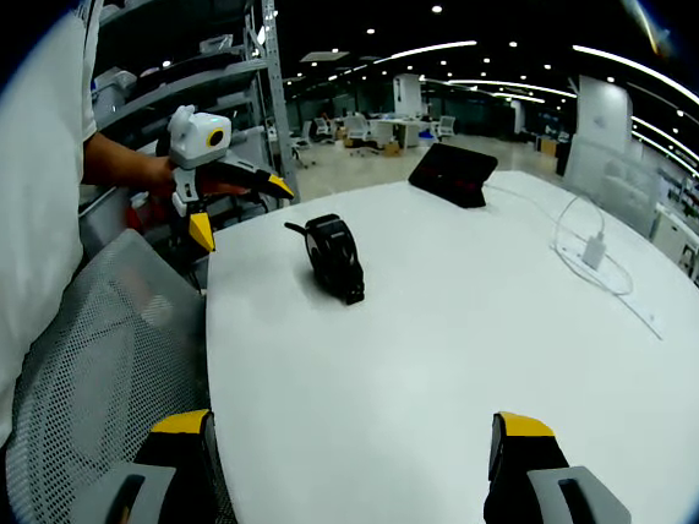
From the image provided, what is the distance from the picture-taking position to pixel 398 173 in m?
3.171

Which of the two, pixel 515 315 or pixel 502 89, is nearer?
pixel 515 315

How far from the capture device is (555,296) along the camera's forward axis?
276 mm

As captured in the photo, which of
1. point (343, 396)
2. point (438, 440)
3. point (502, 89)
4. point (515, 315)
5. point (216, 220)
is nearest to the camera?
point (438, 440)

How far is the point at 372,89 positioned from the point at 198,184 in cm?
618.9

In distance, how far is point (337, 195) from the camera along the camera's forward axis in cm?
63.2

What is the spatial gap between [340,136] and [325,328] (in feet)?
17.664

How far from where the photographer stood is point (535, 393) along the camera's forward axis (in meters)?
0.175

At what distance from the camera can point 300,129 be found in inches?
206.97

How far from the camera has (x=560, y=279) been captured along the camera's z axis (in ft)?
0.998

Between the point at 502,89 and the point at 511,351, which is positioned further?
the point at 502,89

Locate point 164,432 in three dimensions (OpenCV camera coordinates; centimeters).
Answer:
(-7.6, 6.7, 6.8)

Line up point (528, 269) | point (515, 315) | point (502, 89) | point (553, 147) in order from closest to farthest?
1. point (515, 315)
2. point (528, 269)
3. point (553, 147)
4. point (502, 89)

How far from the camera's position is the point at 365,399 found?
201 millimetres

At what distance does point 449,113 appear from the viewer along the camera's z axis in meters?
4.831

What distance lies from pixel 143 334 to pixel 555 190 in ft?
3.639

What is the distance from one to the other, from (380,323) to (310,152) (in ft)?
17.038

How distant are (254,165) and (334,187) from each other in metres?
2.615

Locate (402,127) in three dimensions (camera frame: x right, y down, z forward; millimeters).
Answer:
(882, -2320, 3969)

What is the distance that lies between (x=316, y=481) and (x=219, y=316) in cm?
24.1

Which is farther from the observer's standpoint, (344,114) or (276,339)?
(344,114)

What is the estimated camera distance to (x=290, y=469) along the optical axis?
0.149 m

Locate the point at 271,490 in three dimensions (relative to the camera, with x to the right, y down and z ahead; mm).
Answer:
(-61, 171, 133)
